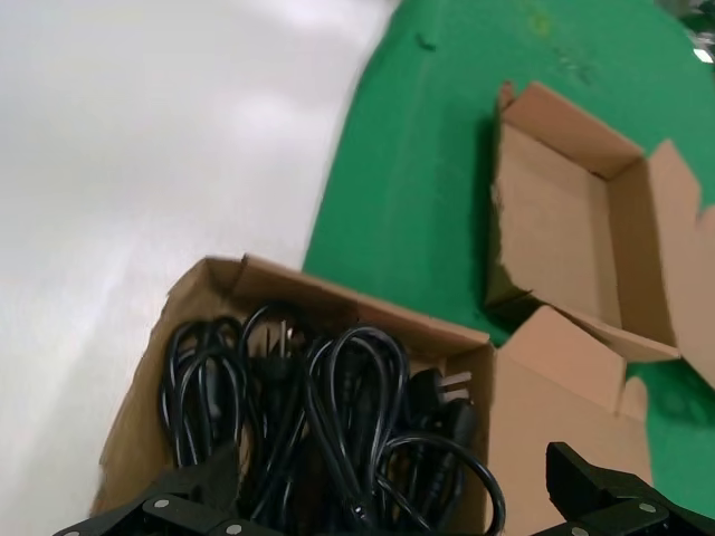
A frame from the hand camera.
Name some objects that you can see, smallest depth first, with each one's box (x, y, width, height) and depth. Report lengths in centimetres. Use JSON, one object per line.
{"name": "open cardboard box", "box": [94, 257, 555, 278], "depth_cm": 34.3}
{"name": "open cardboard box", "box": [486, 83, 229, 303], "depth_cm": 50.1}

